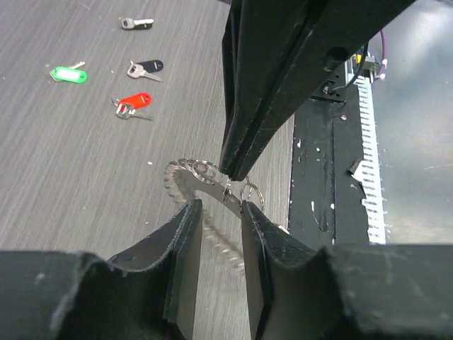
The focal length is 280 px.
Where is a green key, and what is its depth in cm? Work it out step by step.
Pixel: (61, 74)
Edges: (52, 71), (86, 77)
Apparent size = sqrt((86 - 52)^2 + (77 - 71)^2) = 35 px
Real size ≈ 4.9 cm
Depth = focal length * real size / apparent size = 280 * 4.9 / 35 = 39.2 cm
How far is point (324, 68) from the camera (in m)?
0.102
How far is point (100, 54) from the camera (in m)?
0.438
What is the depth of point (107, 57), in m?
0.437
